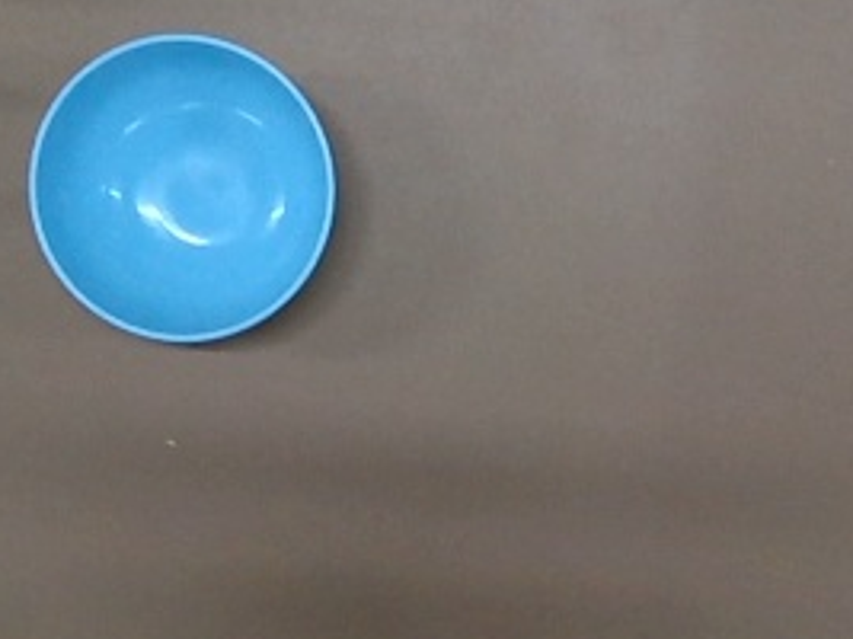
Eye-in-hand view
In camera coordinates, the blue bowl at pixel column 183, row 167 has a depth of 22.8 inches.
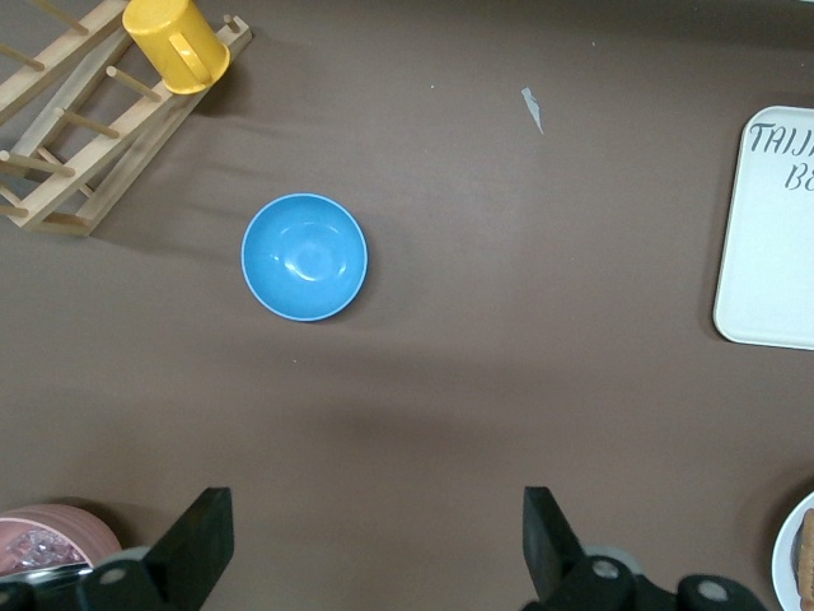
In camera coordinates, the blue bowl at pixel column 303, row 242 has a depth of 21.9 inches.
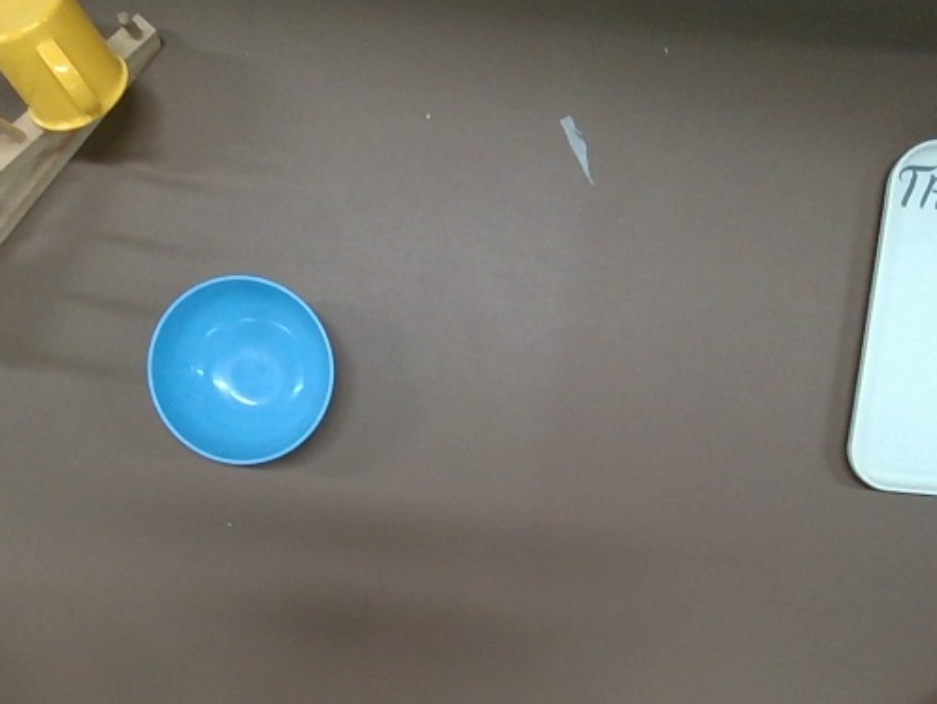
In camera coordinates, the blue bowl at pixel column 240, row 367 has a depth of 22.0 inches.
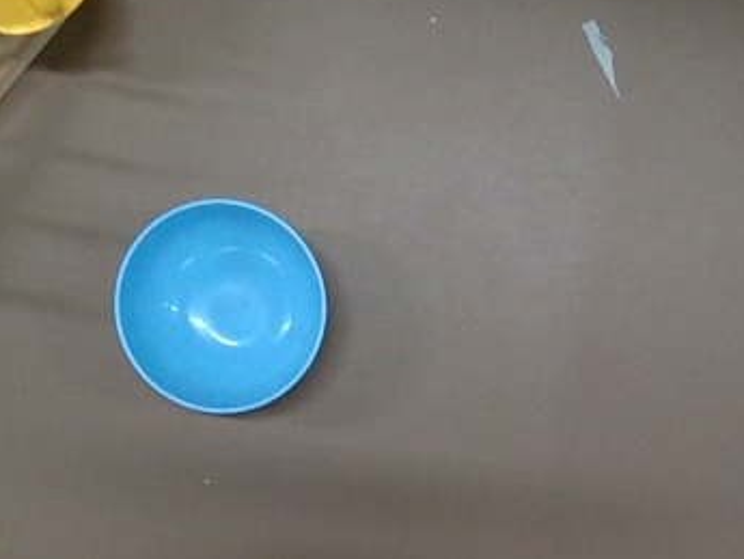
In camera coordinates, the blue bowl at pixel column 221, row 307 has a depth of 22.2 inches.
